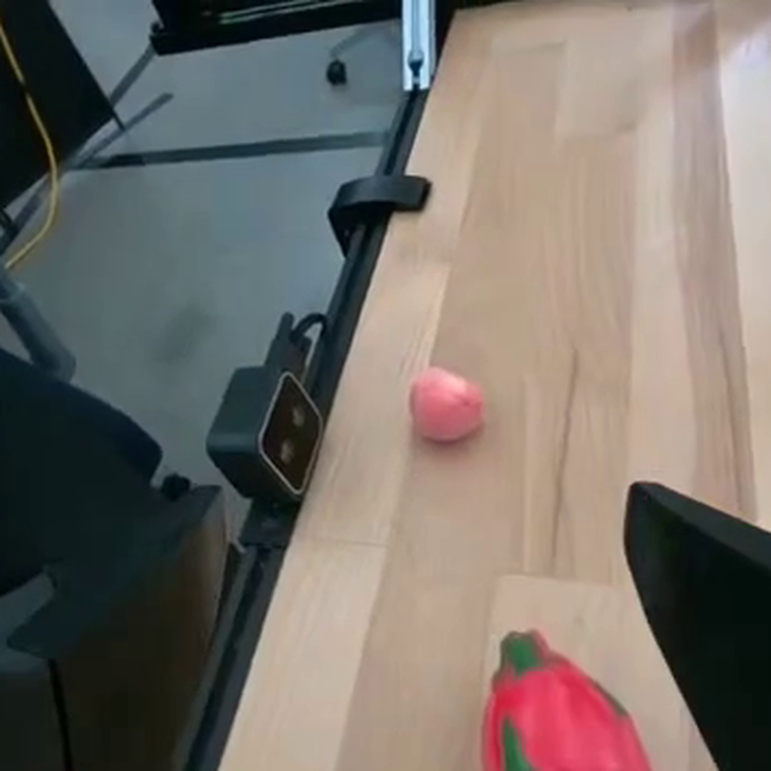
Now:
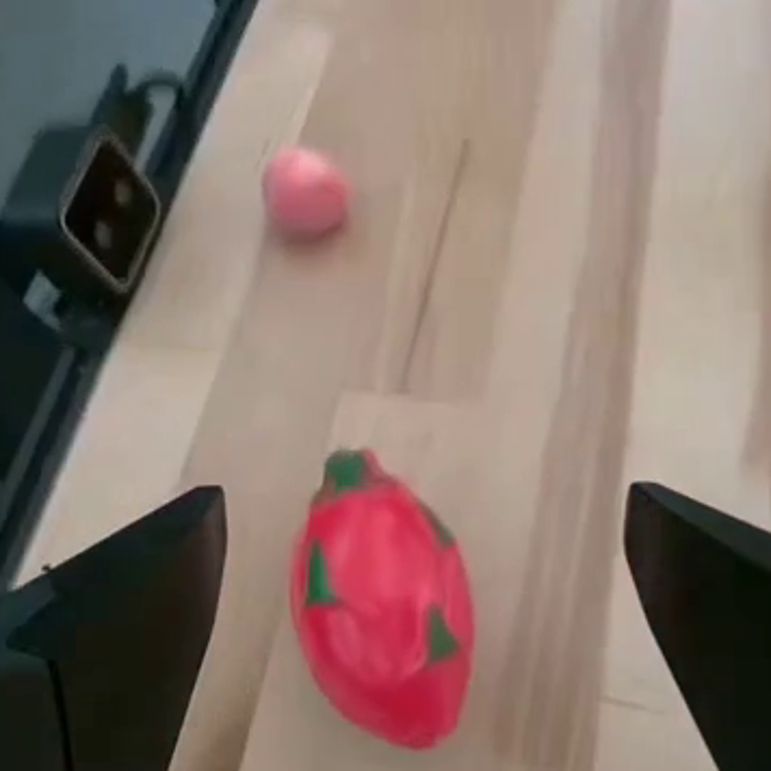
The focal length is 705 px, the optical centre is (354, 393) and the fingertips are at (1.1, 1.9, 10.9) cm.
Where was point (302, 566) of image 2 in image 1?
[495, 743]
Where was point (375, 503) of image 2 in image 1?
[551, 682]
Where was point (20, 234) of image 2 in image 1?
[223, 457]
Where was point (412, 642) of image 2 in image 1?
out of view
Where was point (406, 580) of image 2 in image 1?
[590, 751]
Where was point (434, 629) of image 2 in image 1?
out of view
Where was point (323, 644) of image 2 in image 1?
out of view
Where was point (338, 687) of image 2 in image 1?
out of view
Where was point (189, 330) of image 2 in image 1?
[355, 526]
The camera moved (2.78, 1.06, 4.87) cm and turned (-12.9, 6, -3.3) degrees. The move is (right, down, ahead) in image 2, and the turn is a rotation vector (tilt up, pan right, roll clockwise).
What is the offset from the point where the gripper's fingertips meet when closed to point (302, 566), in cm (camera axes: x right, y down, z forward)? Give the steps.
In image 1: (495, 743)
Lens distortion: small
Corrected for the turn = (495, 743) rotated by (12.9, -6, 3.3) degrees = (397, 564)
Shift in x = 397 - 302 = 95 px
Pixels from centre = 397 - 354 = 43 px
Depth = (focal length · move right - pixels from centre · move ahead) / shift = (705 · 2.78 - 43 · 4.87) / 95 = (1959.9 - 209.41) / 95 = 1750.49 / 95 = 18.4 cm
Right of the camera = (x - centre x) · depth / focal length = (302 - 354) · 18.4 / 705 = -1.4 cm
Down from the camera = (y - centre y) · depth / focal length = (566 - 393) · 18.4 / 705 = 4.5 cm
Offset = (right, down, depth) - fingertips = (-1.4, 4.5, 18.4) - (1.1, 1.9, 10.9) = (-2.5, 2.6, 7.5) cm
Is that point where the fingertips would close? no
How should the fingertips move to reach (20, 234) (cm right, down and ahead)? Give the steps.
In image 1: (223, 457)
Lens distortion: small
Corrected for the turn = (223, 457) rotated by (12.9, -6, 3.3) degrees = (145, 287)
Shift in x = 145 - 20 = 125 px
Pixels from centre = 145 - 354 = -209 px
Depth = (focal length · move right - pixels from centre · move ahead) / shift = (705 · 2.78 - (-209) · 4.87) / 125 = (1959.9 - (-1017.83)) / 125 = 2977.73 / 125 = 23.8 cm
Right of the camera = (x - centre x) · depth / focal length = (20 - 354) · 23.8 / 705 = -11.3 cm
Down from the camera = (y - centre y) · depth / focal length = (234 - 393) · 23.8 / 705 = -5.4 cm
Offset = (right, down, depth) - fingertips = (-11.3, -5.4, 23.8) - (1.1, 1.9, 10.9) = (-12.4, -7.3, 12.9) cm
Is that point where the fingertips would close? no
